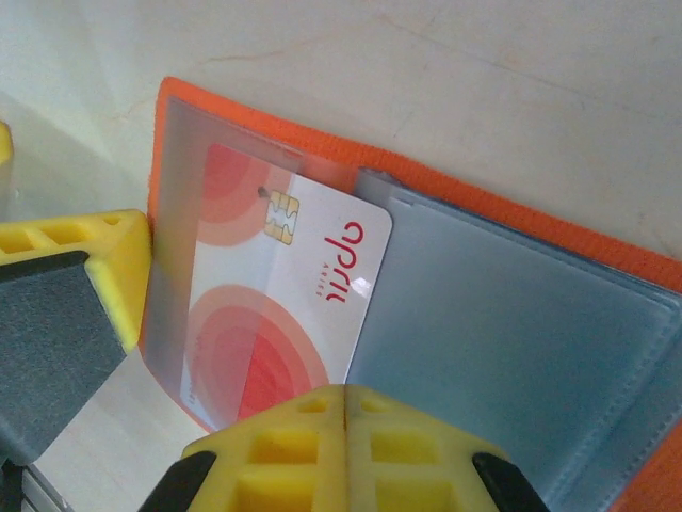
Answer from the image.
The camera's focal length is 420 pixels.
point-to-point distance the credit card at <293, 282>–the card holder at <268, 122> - 4.3 cm.
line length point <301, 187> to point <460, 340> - 5.4 cm.
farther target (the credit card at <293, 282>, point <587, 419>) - The credit card at <293, 282>.
